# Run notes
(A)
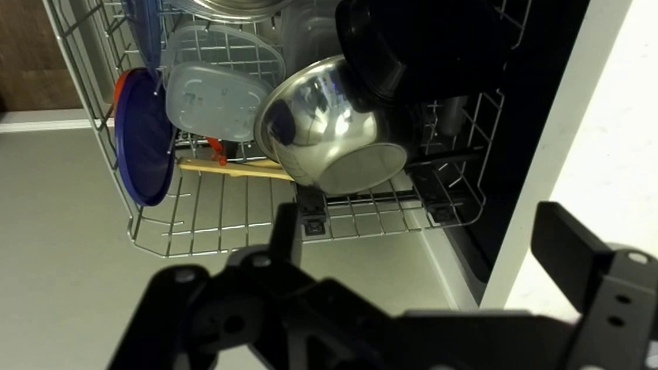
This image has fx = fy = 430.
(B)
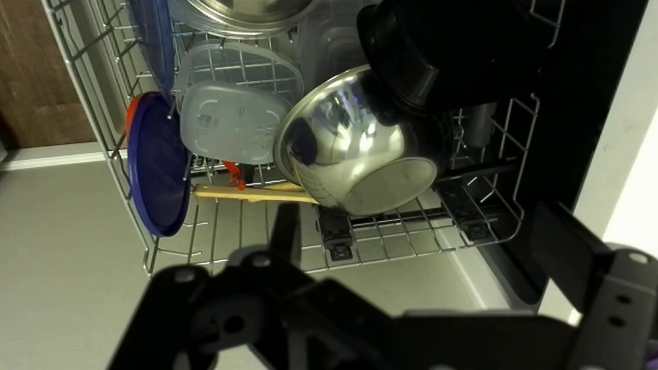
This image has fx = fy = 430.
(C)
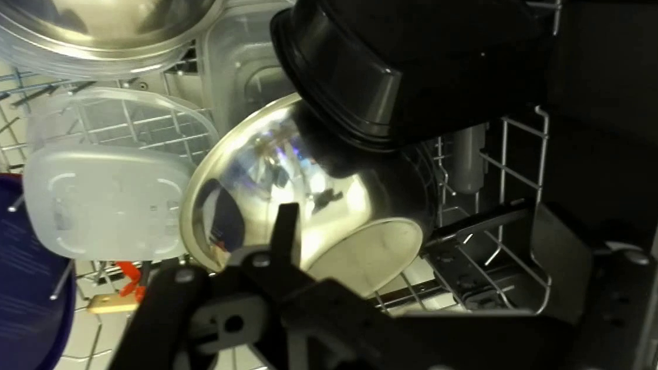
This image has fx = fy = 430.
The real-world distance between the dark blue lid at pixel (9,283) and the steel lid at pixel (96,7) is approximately 9.5 in.
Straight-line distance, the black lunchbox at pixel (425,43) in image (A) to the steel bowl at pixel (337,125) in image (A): 6.4 in.
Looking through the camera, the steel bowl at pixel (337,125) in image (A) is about 22.6 in away.
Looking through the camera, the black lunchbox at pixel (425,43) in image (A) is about 18.2 in away.
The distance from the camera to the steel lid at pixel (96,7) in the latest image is 12.1 in.
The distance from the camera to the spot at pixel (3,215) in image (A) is 36.2 in.
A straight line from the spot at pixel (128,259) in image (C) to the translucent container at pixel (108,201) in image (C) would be 2.9 in long.
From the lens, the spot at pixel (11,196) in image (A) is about 37.8 in away.
